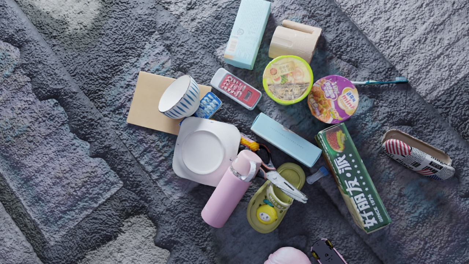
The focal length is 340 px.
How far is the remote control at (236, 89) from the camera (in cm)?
87.3
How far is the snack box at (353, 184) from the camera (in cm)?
77.4
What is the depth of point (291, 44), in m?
0.797
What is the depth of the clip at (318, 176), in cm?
83.1
